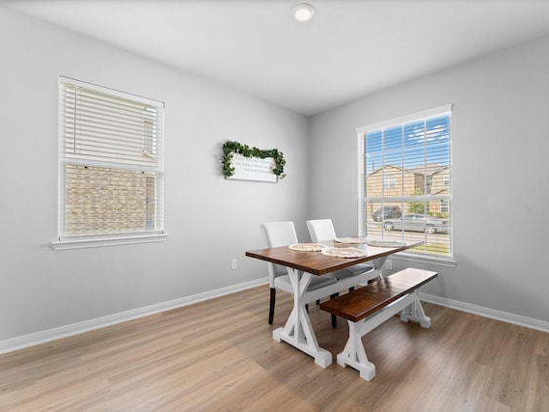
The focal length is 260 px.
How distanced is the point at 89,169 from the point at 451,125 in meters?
3.73

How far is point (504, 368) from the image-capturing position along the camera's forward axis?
5.75 feet

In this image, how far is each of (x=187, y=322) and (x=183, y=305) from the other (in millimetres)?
442

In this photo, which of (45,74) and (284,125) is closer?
(45,74)

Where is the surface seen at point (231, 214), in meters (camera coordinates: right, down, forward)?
(-0.56, 0.11, 3.41)

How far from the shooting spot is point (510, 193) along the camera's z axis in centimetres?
245

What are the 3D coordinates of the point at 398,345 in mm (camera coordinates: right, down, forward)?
(1002, 1123, 2061)

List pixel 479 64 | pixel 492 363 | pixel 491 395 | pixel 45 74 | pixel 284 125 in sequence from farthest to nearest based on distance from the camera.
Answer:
pixel 284 125, pixel 479 64, pixel 45 74, pixel 492 363, pixel 491 395

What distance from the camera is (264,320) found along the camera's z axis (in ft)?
8.34

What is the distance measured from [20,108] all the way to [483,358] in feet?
13.2

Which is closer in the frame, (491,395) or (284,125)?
(491,395)

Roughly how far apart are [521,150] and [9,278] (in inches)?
178

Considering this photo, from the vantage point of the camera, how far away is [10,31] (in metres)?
2.07

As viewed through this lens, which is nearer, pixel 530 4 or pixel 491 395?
pixel 491 395

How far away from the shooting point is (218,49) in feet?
8.47

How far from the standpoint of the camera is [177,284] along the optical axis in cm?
292

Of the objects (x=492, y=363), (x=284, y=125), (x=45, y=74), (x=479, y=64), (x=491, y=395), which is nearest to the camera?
(x=491, y=395)

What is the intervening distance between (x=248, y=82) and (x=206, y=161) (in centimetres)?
113

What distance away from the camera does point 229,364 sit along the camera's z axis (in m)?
1.86

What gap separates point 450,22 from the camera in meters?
2.13

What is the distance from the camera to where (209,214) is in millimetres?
3210

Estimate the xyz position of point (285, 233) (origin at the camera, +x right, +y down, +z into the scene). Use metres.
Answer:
(0.12, 0.30, 2.76)

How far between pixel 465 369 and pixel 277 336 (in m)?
1.36
